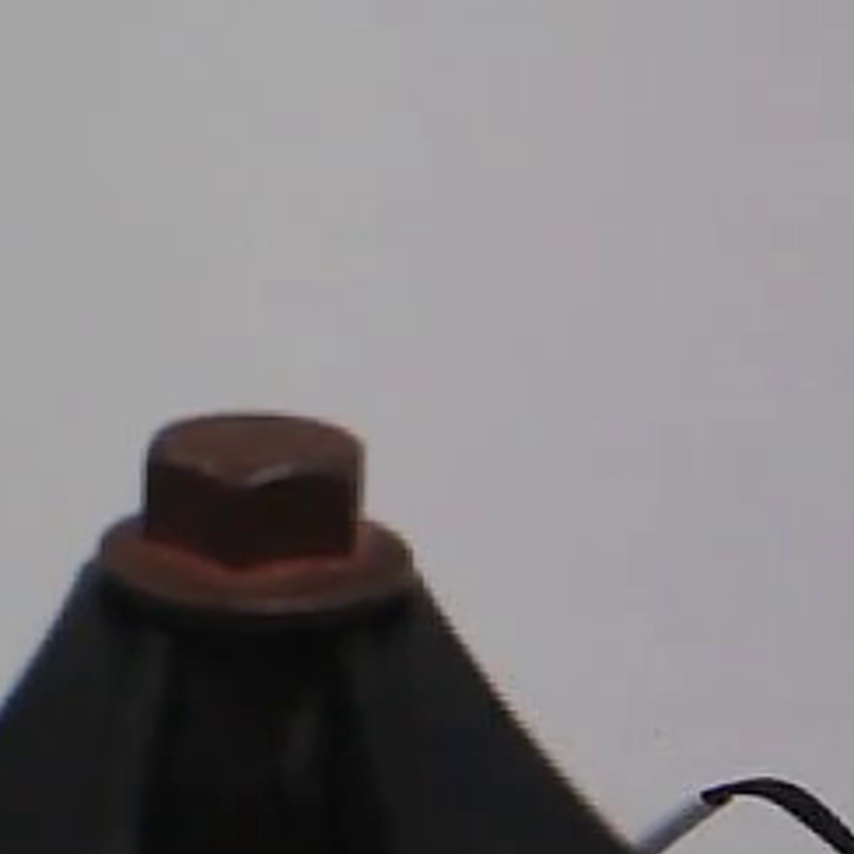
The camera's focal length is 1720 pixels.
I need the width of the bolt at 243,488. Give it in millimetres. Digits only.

13

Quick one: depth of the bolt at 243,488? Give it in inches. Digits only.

4.1

